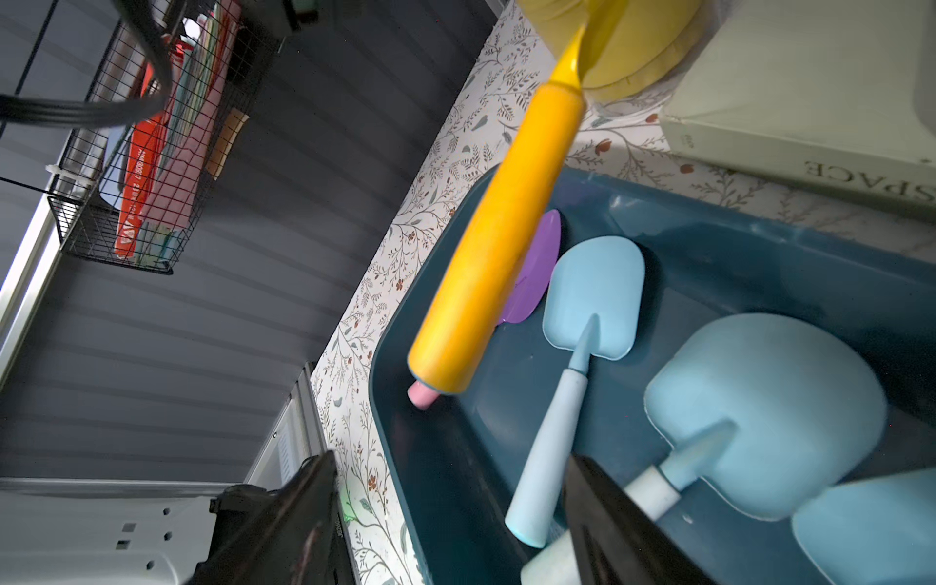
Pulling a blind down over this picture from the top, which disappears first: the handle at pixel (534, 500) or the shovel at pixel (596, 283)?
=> the shovel
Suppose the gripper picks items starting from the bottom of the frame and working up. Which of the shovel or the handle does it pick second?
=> the shovel
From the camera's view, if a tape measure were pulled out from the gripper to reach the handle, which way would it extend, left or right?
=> right
